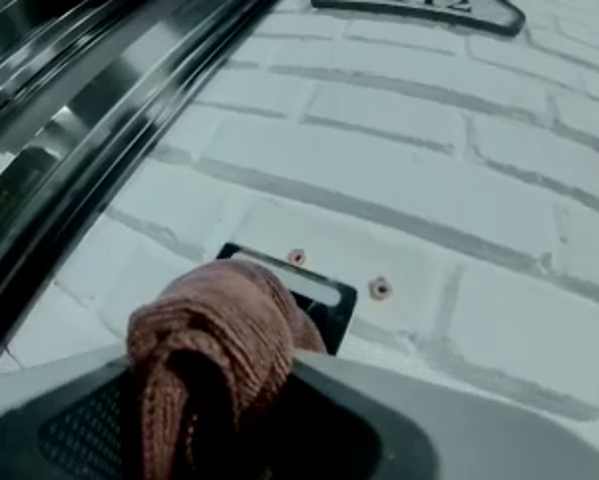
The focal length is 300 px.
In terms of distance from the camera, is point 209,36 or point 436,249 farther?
point 209,36

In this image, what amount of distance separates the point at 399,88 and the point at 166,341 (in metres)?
0.255

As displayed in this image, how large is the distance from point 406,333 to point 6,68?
1.349 metres

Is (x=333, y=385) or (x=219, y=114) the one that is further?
(x=219, y=114)

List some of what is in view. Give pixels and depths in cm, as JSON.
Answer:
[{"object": "cloth", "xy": [209, 335], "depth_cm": 7.6}]

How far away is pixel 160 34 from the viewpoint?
0.805ft

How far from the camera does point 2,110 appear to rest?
0.585 meters

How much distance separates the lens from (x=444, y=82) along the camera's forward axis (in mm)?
239

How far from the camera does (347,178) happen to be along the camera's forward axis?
20.1cm

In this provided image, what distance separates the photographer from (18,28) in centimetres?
101.5

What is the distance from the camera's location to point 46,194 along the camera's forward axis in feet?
0.527

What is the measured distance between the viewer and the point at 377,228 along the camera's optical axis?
0.184m

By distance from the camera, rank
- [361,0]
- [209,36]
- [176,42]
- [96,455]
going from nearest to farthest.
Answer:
[96,455], [176,42], [209,36], [361,0]

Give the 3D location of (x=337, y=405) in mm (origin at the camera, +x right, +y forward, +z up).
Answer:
(11, 75, -41)

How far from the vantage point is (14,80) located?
0.587 meters

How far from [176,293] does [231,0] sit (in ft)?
1.135

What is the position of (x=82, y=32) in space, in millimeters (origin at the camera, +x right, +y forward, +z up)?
(-738, 724, 739)

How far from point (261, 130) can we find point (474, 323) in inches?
7.45
